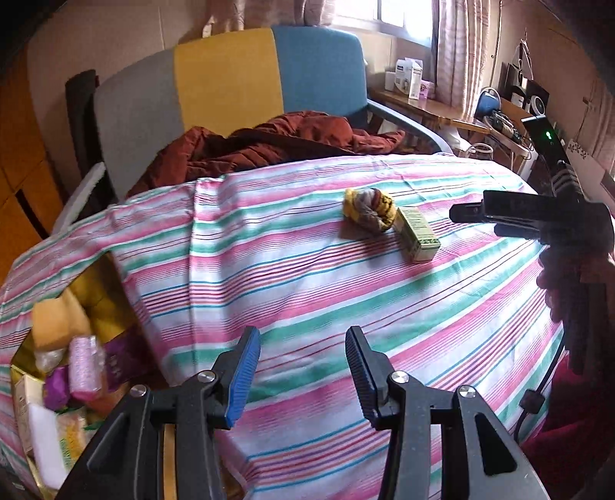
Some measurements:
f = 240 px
So how far away from us is the surface at (165, 140) in this picture? Roughly is fine. Tell me briefly.
Answer:
The camera depth at the surface at (165, 140) is 683 millimeters.
Need depth of the surface at (154, 182) from the camera. Roughly is fine. Use a full sentence.
Answer:
In this image, the depth of the surface at (154, 182) is roughly 427 millimeters.
Report the point-to-point distance between the surface at (165, 140) and the surface at (154, 182). Roughly is fine. Use a full sentence.
Answer:
The Euclidean distance from the surface at (165, 140) to the surface at (154, 182) measures 427 millimeters.
Estimate how far the surface at (163, 200) lies from the surface at (354, 135) in the physical scene. Roughly is fine. Use a full sentence.
Answer:
The 3D distance between the surface at (354, 135) and the surface at (163, 200) comes to 499 millimeters.
